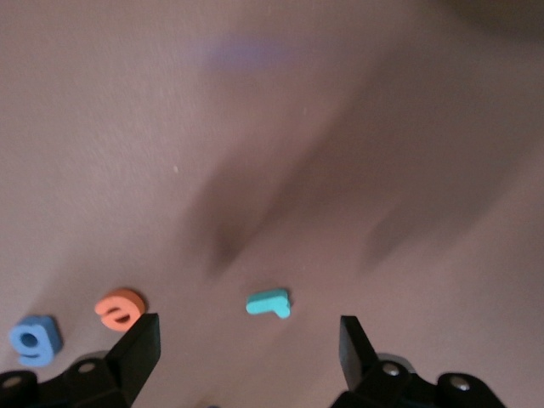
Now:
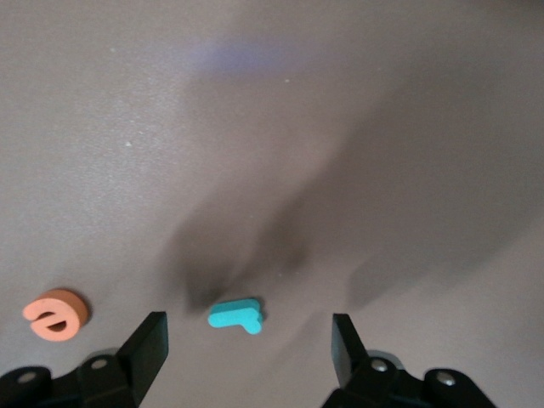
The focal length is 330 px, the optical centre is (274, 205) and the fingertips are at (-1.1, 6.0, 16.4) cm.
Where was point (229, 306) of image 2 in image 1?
[262, 295]
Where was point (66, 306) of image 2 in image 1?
[128, 302]
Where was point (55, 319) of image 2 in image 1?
[120, 313]
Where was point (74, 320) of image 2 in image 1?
[135, 313]
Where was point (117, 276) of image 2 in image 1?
[165, 274]
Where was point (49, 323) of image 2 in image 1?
[116, 316]
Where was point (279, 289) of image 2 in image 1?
[302, 279]
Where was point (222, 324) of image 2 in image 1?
[257, 311]
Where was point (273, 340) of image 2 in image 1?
[300, 321]
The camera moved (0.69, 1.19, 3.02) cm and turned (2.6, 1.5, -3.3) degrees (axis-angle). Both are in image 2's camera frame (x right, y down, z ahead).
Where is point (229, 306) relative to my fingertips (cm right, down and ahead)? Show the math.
Same point in image 1: (262, 295)
Lens distortion: small
Corrected for the turn = (262, 295) rotated by (-2.6, -1.5, 3.3) degrees = (247, 310)
Disparity in x = 247 - 229 = 18 px
Pixels from centre = 247 - 274 = -27 px
Depth = (focal length · move right - pixels from centre · move ahead) / disparity = (330 · 0.69 - (-27) · 3.02) / 18 = (227.7 - (-81.54)) / 18 = 309.24 / 18 = 17.2 cm
Right of the camera = (x - centre x) · depth / focal length = (229 - 274) · 17.2 / 330 = -2.3 cm
Down from the camera = (y - centre y) · depth / focal length = (306 - 205) · 17.2 / 330 = 5.3 cm
Offset = (right, down, depth) - fingertips = (-2.3, 5.3, 17.2) - (-1.1, 6.0, 16.4) = (-1.2, -0.7, 0.8) cm
If I closed now, would that point be between the fingertips? maybe
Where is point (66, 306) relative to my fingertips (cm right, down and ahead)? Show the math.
Same point in image 1: (128, 302)
Lens distortion: small
Corrected for the turn = (128, 302) rotated by (-2.6, -1.5, 3.3) degrees = (109, 311)
Disparity in x = 109 - 66 = 43 px
Pixels from centre = 109 - 274 = -165 px
Depth = (focal length · move right - pixels from centre · move ahead) / disparity = (330 · 0.69 - (-165) · 3.02) / 43 = (227.7 - (-498.3)) / 43 = 726 / 43 = 16.9 cm
Right of the camera ≈ -10.8 cm
Down from the camera ≈ 5.2 cm
Offset = (right, down, depth) - fingertips = (-10.8, 5.2, 16.9) - (-1.1, 6.0, 16.4) = (-9.7, -0.8, 0.5) cm
If I closed now, would that point be between the fingertips? no
